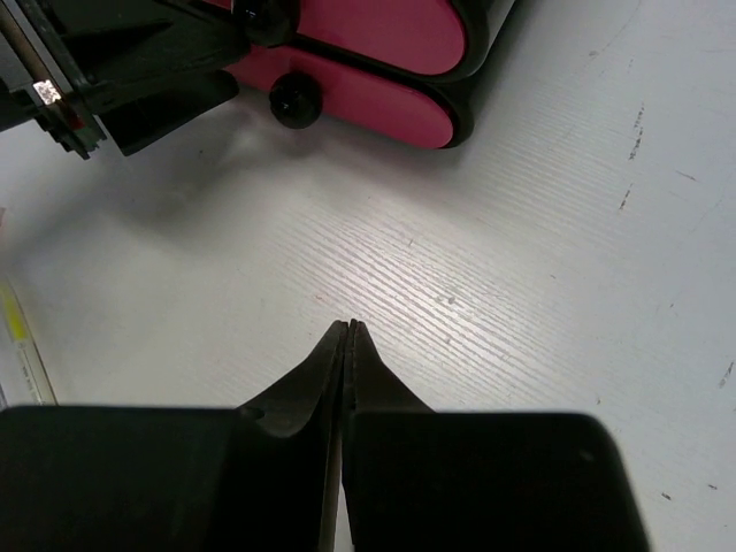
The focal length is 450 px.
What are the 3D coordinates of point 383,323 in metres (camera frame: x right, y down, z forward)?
(0.008, 0.023, 0.252)

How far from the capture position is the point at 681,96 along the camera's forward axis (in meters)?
0.27

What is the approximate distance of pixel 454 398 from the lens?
0.24 metres

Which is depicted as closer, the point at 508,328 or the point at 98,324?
the point at 508,328

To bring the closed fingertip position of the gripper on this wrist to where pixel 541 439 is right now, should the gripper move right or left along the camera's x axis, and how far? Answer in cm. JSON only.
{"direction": "right", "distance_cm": 1.9}

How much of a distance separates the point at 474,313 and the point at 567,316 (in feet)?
0.16

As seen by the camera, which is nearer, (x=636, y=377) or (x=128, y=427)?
(x=128, y=427)

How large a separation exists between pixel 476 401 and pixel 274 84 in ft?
0.68

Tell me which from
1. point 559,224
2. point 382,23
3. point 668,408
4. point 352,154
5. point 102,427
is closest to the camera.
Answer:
point 102,427

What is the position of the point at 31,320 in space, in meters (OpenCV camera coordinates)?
(-0.211, 0.023, 0.278)

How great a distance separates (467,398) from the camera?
0.776ft

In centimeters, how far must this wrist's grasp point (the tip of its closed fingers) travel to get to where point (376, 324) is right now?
10.4

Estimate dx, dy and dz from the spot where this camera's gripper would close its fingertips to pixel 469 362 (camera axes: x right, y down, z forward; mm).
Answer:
(61, 26, 92)

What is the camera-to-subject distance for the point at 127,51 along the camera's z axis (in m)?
0.19

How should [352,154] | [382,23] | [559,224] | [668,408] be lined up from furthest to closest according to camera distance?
[352,154] > [559,224] > [668,408] > [382,23]

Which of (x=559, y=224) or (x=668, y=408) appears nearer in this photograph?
(x=668, y=408)

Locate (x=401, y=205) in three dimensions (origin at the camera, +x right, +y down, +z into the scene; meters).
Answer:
(0.020, -0.046, 0.269)

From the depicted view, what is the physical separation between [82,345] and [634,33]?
0.39 m

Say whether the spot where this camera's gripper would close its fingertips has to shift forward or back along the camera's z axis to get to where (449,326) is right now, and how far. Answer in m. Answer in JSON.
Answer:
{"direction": "forward", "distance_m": 0.098}

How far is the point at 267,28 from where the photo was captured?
7.80 inches

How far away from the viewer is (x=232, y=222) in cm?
27.9

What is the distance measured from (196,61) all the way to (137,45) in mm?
24

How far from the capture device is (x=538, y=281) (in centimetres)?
24.8

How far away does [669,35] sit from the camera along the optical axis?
277mm

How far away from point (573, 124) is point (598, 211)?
0.06m

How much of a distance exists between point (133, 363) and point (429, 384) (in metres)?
0.17

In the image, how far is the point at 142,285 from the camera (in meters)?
0.28
